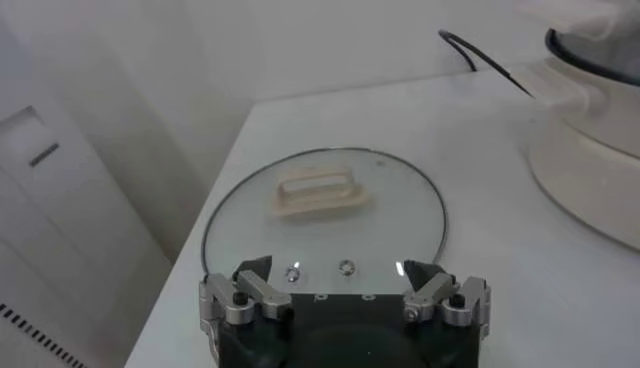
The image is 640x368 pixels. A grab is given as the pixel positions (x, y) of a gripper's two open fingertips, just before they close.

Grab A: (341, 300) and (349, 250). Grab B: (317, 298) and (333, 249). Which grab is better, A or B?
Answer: A

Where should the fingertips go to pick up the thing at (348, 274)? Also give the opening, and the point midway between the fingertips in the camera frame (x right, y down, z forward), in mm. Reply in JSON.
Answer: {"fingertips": [[327, 276], [367, 271]], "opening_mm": 38, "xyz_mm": [25, 85, 318]}

